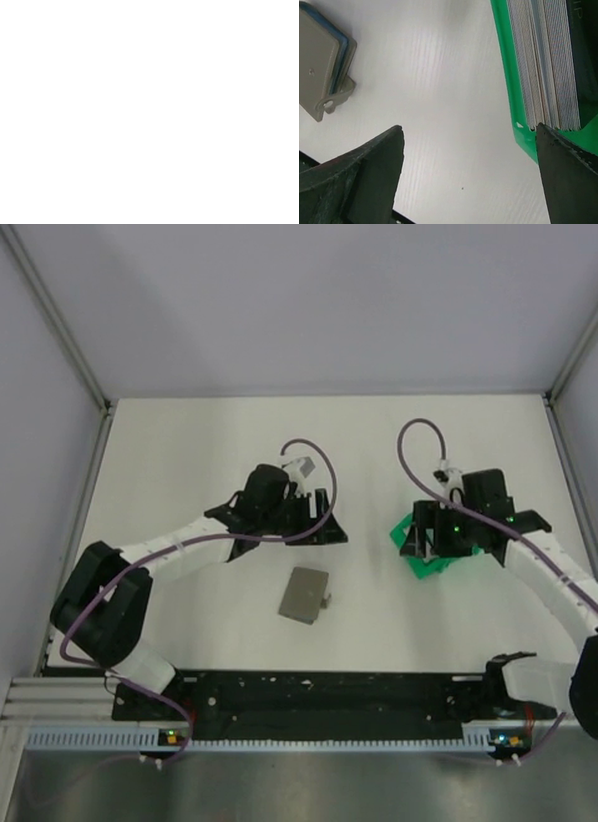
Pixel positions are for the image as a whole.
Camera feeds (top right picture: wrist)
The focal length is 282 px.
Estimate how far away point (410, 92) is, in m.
0.271
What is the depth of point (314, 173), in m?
0.084
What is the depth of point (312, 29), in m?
0.276
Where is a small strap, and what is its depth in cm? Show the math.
Position in the image: (340, 94)
Endpoints: (320, 112), (354, 81)
Size in pixels = sqrt((354 - 320)**2 + (112 - 81)**2) = 46 px
True size ~ 4.7 cm
Distance from the camera = focal length * true size / size in pixels = 282 * 4.7 / 46 = 28.8 cm
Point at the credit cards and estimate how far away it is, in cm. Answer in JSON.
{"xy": [553, 47], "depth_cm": 15.1}
